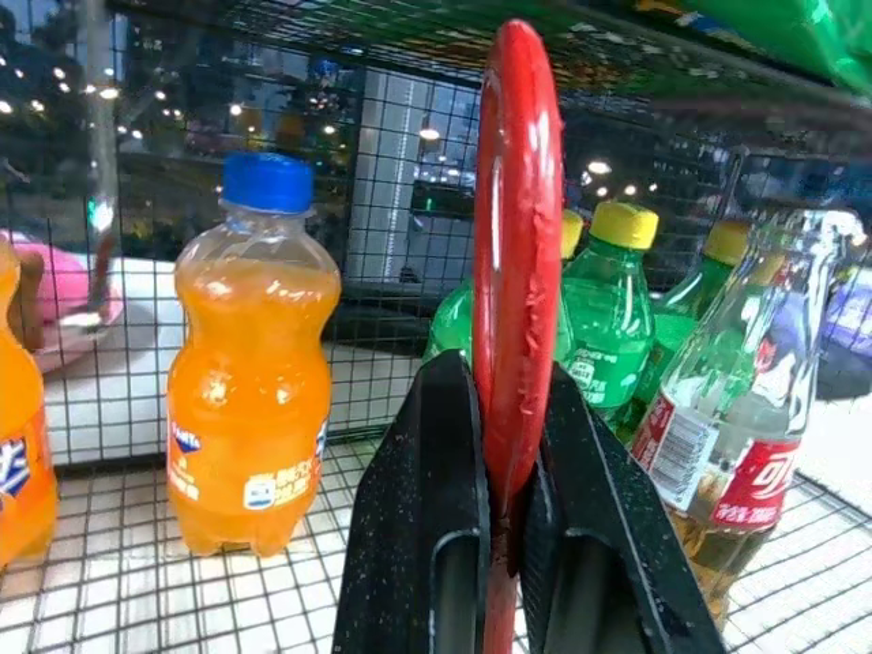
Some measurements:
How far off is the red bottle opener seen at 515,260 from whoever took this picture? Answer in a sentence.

The red bottle opener seen at 515,260 appears at a camera distance of 5.7 cm.

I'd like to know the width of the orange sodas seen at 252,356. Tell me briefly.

The orange sodas seen at 252,356 is roughly 6.2 cm across.

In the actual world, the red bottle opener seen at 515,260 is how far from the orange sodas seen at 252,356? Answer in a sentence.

The distance from the red bottle opener seen at 515,260 to the orange sodas seen at 252,356 is 17.1 cm.

